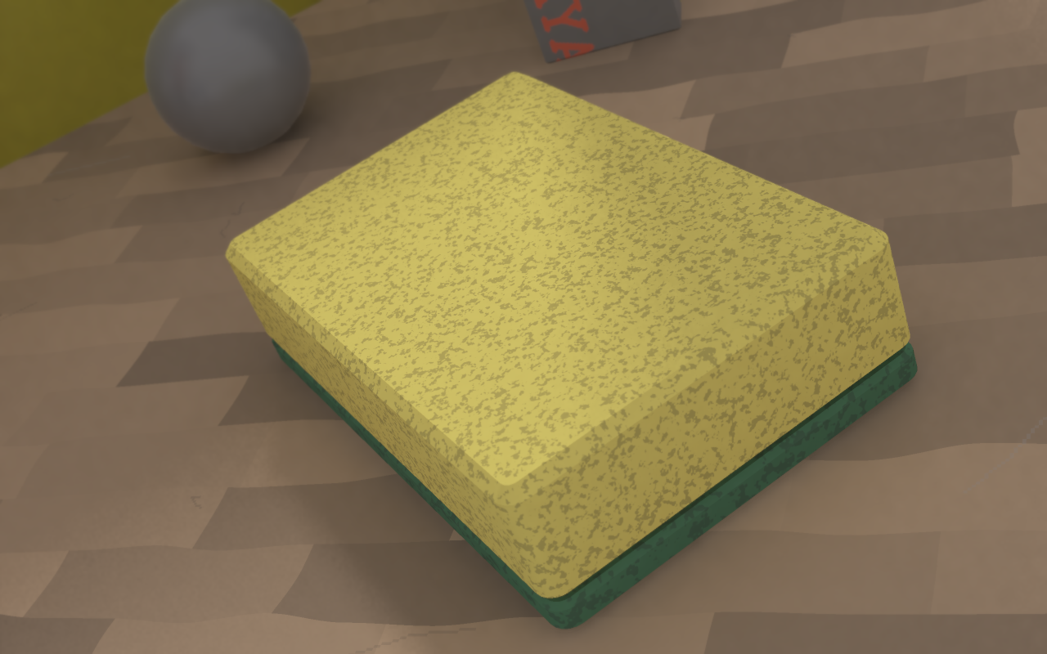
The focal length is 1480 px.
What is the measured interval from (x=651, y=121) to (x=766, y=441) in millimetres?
128

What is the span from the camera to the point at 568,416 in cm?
21.6

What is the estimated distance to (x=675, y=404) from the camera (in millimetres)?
216

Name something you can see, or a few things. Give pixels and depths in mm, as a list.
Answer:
- sponge [576,331]: 232 mm

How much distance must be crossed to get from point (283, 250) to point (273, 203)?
0.288ft

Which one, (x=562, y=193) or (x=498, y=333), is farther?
(x=562, y=193)

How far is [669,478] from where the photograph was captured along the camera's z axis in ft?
0.724

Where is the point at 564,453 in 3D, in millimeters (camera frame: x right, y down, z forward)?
(6, 18, 210)

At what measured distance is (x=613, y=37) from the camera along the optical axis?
374mm

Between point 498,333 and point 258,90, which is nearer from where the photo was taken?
point 498,333

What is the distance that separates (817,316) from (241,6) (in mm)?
205

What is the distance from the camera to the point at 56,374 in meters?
0.336

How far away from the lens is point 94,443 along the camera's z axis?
30.8cm

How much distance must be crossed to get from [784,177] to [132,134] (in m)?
0.215

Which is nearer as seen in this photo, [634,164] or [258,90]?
[634,164]

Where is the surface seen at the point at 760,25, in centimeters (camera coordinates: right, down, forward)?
(5.7, -7.3, 35.9)

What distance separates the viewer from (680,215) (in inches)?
9.78

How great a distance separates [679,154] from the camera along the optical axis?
26.5 centimetres
